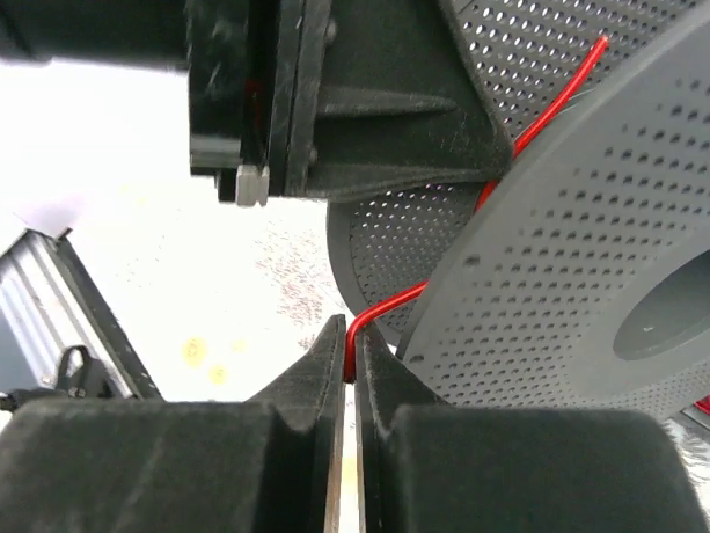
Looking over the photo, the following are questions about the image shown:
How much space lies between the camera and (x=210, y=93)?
89mm

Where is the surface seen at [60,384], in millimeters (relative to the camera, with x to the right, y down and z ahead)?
(-331, 132, 506)

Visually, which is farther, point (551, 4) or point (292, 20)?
point (551, 4)

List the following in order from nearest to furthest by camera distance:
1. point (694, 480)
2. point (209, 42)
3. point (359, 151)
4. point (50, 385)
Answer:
point (209, 42), point (359, 151), point (694, 480), point (50, 385)

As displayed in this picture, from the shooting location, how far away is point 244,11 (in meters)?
0.083

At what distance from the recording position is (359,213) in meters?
0.149

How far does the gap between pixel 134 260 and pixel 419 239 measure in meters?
0.487

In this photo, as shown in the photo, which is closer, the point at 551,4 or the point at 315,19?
the point at 315,19

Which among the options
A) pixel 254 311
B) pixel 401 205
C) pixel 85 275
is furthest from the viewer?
pixel 85 275

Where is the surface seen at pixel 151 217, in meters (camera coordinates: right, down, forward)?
(-0.256, -0.062, 0.570)

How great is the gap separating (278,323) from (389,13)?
0.397 metres

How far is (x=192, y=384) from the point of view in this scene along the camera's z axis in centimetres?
48.1

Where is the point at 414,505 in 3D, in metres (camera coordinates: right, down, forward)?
(0.004, 0.016, 0.030)

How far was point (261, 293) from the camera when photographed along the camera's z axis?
49.4 cm

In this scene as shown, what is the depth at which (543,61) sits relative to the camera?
14.0 centimetres

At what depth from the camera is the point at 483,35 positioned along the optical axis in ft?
0.430

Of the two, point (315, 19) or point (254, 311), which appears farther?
point (254, 311)

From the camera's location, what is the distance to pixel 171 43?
0.314 feet

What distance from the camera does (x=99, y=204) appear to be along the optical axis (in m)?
0.602

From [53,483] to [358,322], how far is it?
4.11 inches

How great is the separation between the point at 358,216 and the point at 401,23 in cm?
5.9

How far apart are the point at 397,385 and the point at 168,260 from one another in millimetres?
509

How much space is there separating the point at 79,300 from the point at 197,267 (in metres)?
0.169
